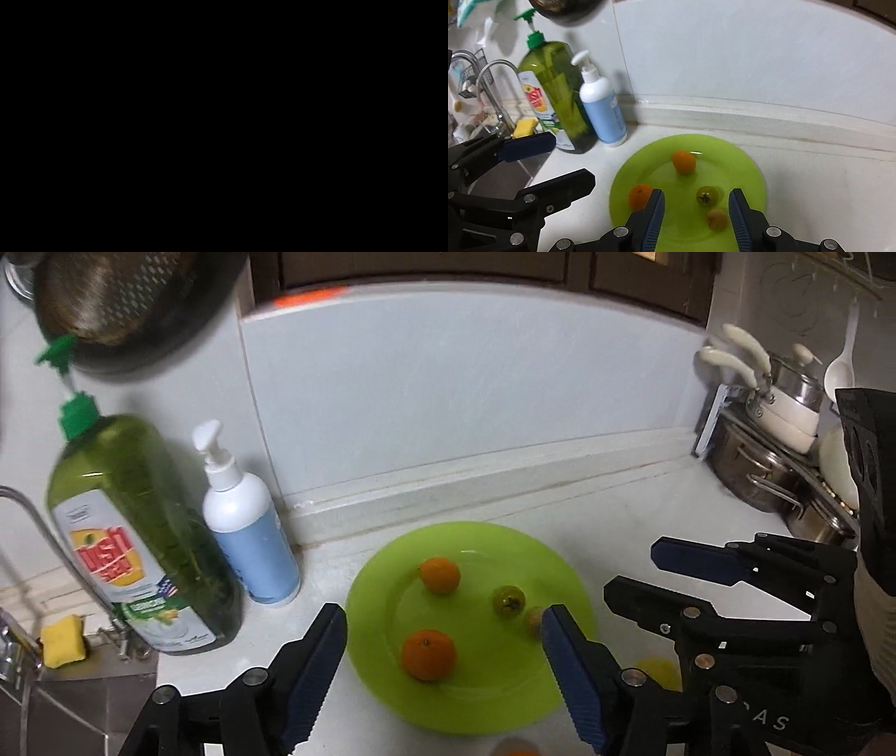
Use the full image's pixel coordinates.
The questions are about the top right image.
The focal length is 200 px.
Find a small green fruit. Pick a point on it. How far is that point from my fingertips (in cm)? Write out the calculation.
Where the fingertips would meet: at (698, 195), depth ≈ 12.9 cm
Small green fruit: at (707, 196), depth ≈ 24.8 cm
Forward = object depth − fingertip depth = 24.8 − 12.9 = 11.9 cm
Right of the fingertips ≈ 1.3 cm
Down from the fingertips ≈ 3.5 cm
Distance = √(forward² + right² + down²) = √(11.9² + 1.3² + 3.5²) = 12.5 cm
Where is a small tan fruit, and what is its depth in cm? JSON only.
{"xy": [717, 219], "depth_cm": 22.6}
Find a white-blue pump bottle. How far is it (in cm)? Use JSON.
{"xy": [601, 111], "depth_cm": 30.2}
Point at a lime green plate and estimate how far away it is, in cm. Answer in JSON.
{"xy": [745, 170], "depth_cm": 28.8}
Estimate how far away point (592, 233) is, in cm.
23.9
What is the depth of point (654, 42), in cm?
29.5
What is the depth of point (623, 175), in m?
0.29
